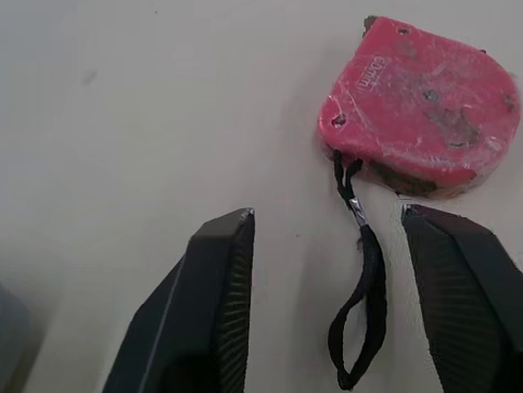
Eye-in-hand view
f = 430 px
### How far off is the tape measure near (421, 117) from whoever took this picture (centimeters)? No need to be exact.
Approximately 13 cm

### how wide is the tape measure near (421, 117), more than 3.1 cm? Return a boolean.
True

